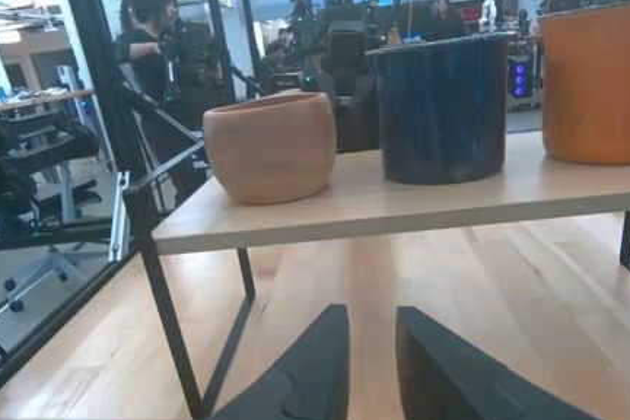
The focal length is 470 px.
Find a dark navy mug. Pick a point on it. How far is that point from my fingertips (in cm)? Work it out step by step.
Where the fingertips would meet: pixel (365, 337), depth ≈ 10.9 cm
Dark navy mug: pixel (439, 78), depth ≈ 29.6 cm
Ahead = object depth - fingertip depth = 29.6 - 10.9 = 18.7 cm
Right of the fingertips ≈ 6.5 cm
Down from the fingertips ≈ -13.2 cm
Distance = sqrt(ahead^2 + right^2 + down^2) = sqrt(18.7^2 + 6.5^2 + (-13.2)^2) = 23.8 cm
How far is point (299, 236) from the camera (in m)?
0.30
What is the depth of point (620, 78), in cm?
28.6
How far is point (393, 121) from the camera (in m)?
0.33
